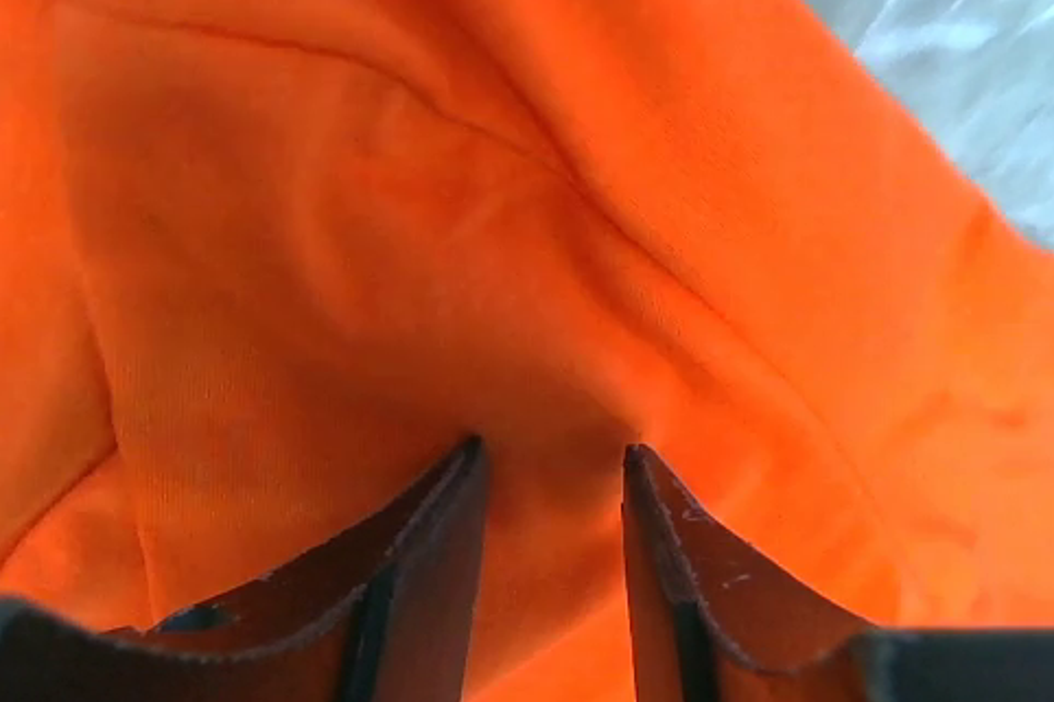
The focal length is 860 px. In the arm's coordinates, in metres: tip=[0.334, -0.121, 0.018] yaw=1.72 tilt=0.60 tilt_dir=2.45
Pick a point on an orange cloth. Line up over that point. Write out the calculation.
Orange cloth: pixel (320, 156)
Spot straight below the gripper: (535, 444)
Error right in the image ≈ -0.029 m
Error up in the image ≈ 0.054 m
Image right, in the arm's axes = (cos(yaw), sin(yaw)) = (cos(1.72), sin(1.72)) = (-0.149, 0.989)
Image up, in the arm's axes = (-sin(yaw), cos(yaw)) = (-0.989, -0.149)
Move = error right · image right + error up · image up = -0.029 · (-0.149, 0.989) + 0.054 · (-0.989, -0.149) = (-0.049, -0.037) m
New position = tip + move = (0.334, -0.121) + (-0.049, -0.037) = (0.285, -0.158) m
Length of the move = √((-0.049)² + (-0.037)²) = 0.061 m
Lined up to begin with (within 0.02 m)? 0.061 ≥ 0.02, so no
